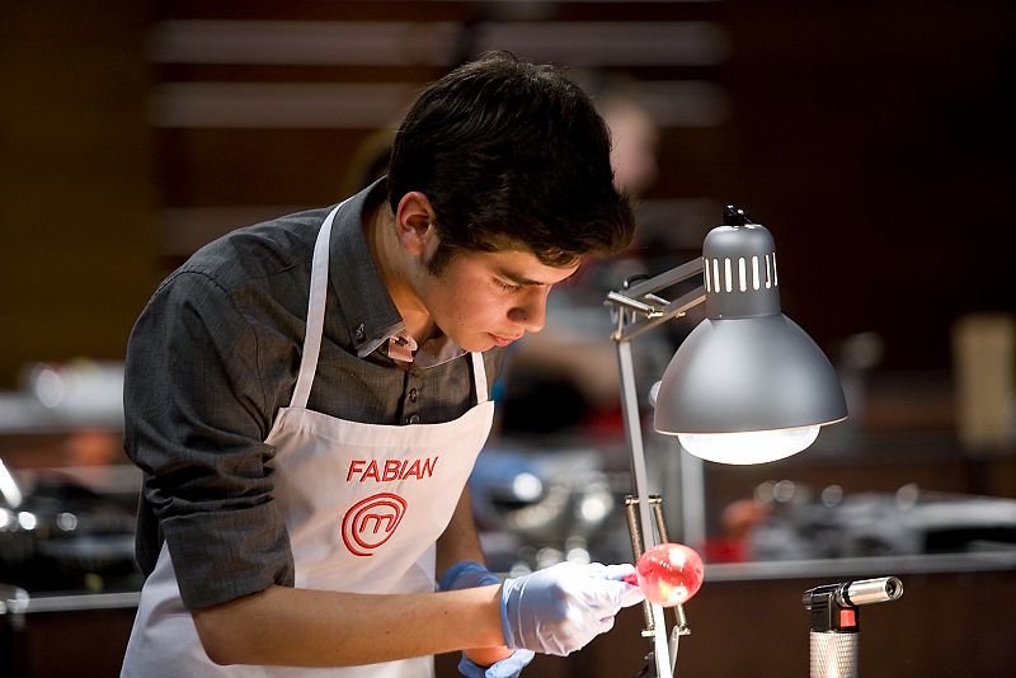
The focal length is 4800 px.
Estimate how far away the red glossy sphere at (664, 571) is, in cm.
420.8
